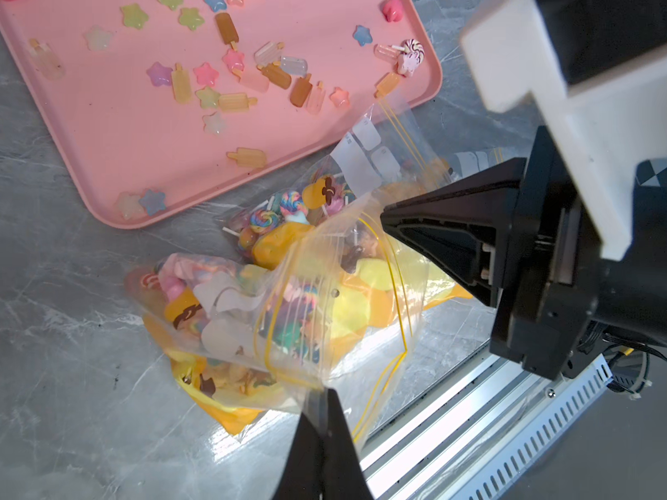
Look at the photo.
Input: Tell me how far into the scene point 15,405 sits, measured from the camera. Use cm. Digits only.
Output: 20.5
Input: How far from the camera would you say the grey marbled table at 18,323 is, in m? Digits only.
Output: 0.209
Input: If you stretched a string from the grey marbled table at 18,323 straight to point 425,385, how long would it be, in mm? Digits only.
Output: 364
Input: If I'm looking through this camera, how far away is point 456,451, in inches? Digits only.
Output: 12.1
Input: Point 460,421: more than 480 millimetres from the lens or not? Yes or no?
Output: no
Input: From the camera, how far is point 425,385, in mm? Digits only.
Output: 305
